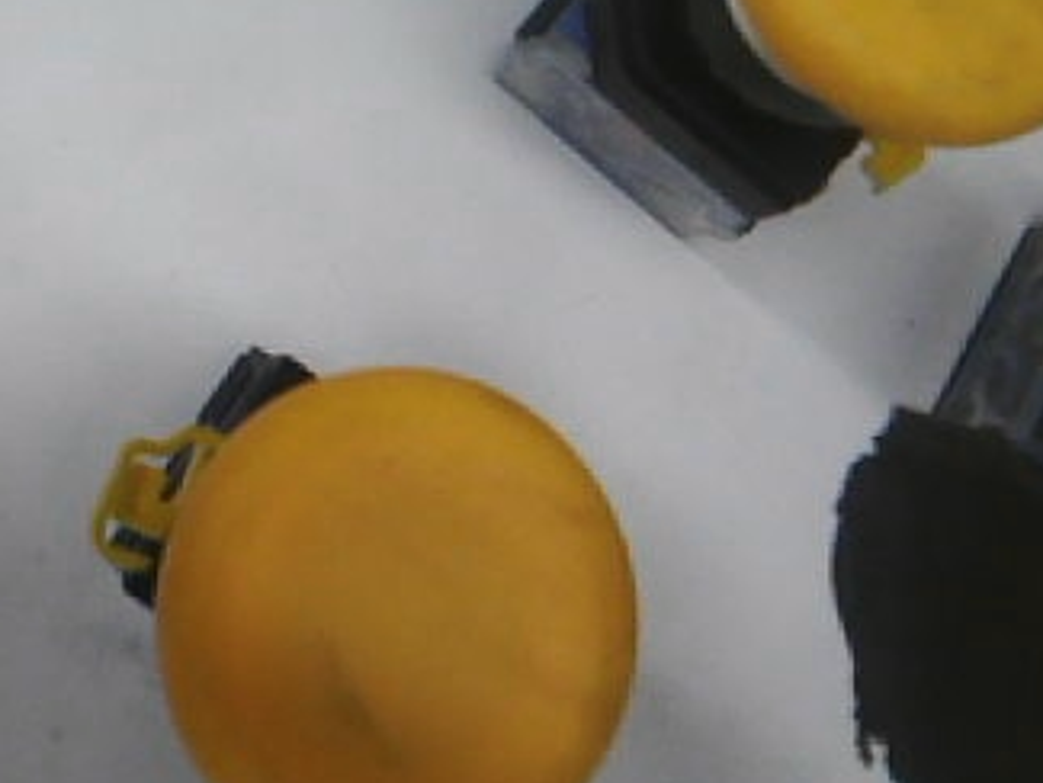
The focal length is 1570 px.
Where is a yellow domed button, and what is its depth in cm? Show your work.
Position in the image: (396, 604)
Edges: (158, 624), (637, 624)
Size in the image = 637 - 158 = 479 px
Real size ≈ 3.8 cm
Distance = focal length · real size / size in the image = 1570 · 3.8 / 479 = 12.5 cm
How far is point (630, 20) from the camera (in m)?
0.175
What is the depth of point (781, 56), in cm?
13.6
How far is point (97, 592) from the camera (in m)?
0.190
